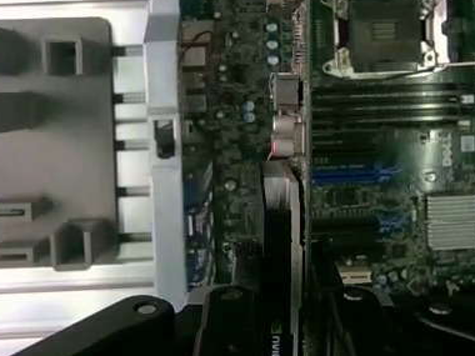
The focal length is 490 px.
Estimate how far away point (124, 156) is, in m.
0.420
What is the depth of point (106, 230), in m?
0.410
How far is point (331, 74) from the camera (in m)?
0.400
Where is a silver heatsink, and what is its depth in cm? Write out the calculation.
Location: (453, 215)
Edge pixels: (453, 195), (453, 249)
Size in the image = 249 - 195 = 54 px
Real size ~ 4.5 cm
Distance from the camera = focal length * real size / size in the image = 490 * 4.5 / 54 = 40.8 cm
